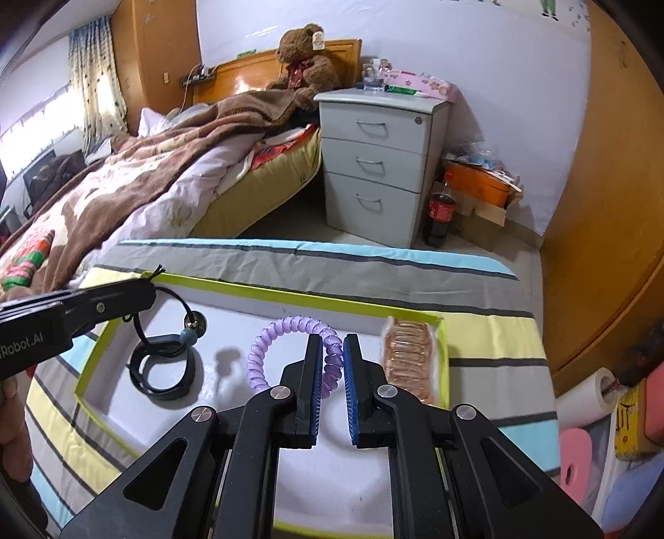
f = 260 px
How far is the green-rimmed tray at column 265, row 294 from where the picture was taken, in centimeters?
Maybe 19.1cm.
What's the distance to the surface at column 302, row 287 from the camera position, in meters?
Its depth is about 0.232m.
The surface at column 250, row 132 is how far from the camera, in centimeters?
73.5cm or so.
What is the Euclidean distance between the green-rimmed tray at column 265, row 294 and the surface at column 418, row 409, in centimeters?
I'd say 14.8cm.
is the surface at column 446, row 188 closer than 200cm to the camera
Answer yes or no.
yes
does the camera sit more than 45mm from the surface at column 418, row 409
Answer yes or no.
yes
